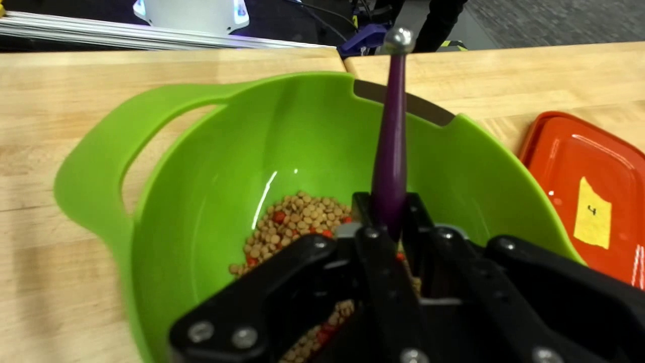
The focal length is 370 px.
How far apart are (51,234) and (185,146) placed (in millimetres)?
116

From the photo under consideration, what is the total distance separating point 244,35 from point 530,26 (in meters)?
2.41

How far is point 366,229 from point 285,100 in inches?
4.02

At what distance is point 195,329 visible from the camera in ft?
0.28

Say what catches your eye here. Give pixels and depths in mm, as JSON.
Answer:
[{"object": "round lime-green bowl", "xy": [227, 146], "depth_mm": 197}]

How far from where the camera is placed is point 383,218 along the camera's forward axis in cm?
15.3

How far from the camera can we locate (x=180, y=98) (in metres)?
0.18

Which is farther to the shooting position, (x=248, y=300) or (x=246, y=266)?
(x=246, y=266)

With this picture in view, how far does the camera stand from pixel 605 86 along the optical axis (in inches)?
15.83

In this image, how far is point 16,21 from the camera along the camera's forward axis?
52.3cm

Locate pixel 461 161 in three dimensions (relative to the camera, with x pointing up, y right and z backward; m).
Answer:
(0.012, 0.078, -0.209)

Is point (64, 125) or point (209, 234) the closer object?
point (209, 234)

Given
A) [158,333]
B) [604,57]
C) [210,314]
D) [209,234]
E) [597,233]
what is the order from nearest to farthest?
1. [210,314]
2. [158,333]
3. [209,234]
4. [597,233]
5. [604,57]

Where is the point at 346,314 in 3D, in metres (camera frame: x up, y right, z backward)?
(-0.074, 0.013, -0.205)

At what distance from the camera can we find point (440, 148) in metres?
0.21

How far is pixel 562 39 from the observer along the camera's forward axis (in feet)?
7.73

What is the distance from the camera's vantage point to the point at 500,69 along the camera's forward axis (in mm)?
390

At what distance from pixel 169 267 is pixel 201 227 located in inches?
1.41
